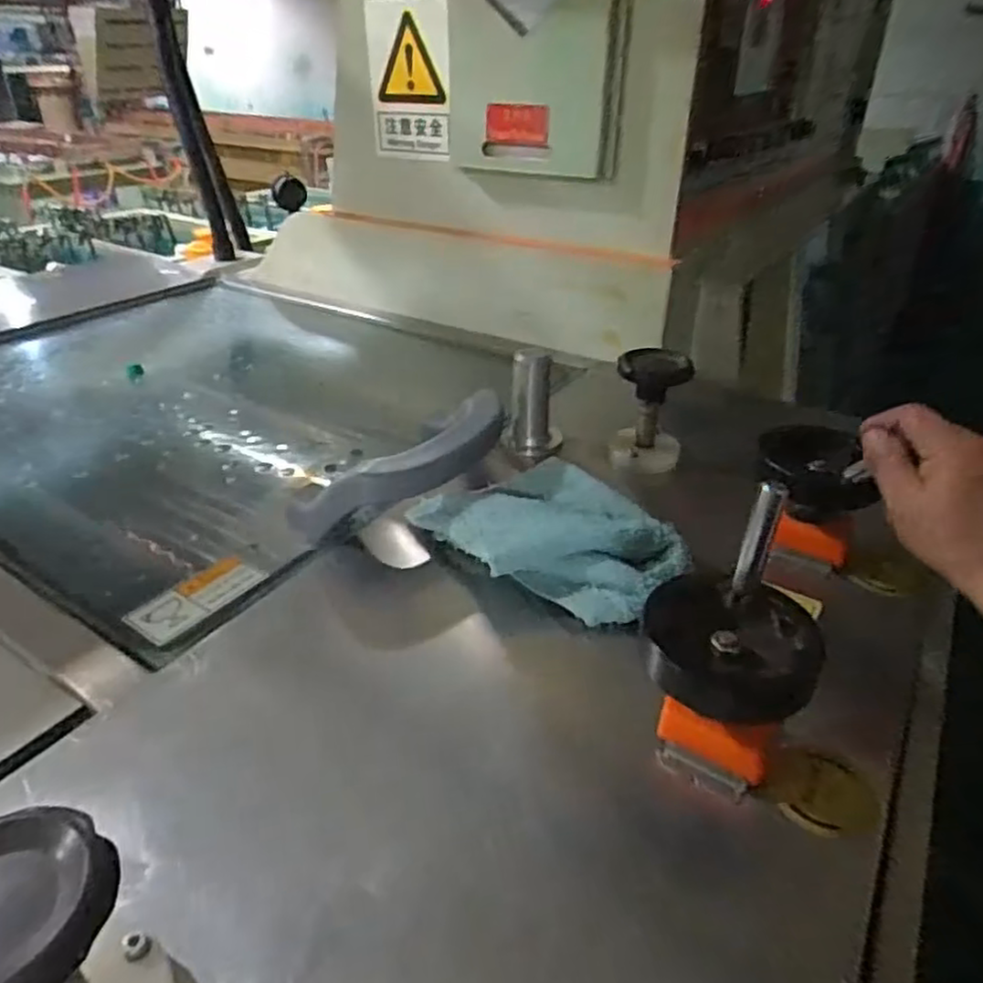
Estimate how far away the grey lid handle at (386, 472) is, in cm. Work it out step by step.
Edge pixels: (301, 536), (505, 411)
Actual span ≈ 22.1 cm
Span in pixels = √((505 - 301)² + (536 - 411)²) = 239 px
Focal length ≈ 690 px
Distance = focal length · actual span / span in pixels = 690 · 22.1 / 239 = 63.8 cm
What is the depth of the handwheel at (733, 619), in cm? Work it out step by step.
Edge pixels: (762, 484), (762, 725)
Actual span ≈ 13.2 cm
Span in pixels = 725 - 484 = 241 px
Distance = focal length · actual span / span in pixels = 690 · 13.2 / 241 = 37.8 cm
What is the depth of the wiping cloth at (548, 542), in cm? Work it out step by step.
Edge pixels: (437, 492), (638, 621)
Actual span ≈ 20.3 cm
Span in pixels = √((638 - 437)² + (621 - 492)²) = 239 px
Distance = focal length · actual span / span in pixels = 690 · 20.3 / 239 = 58.6 cm
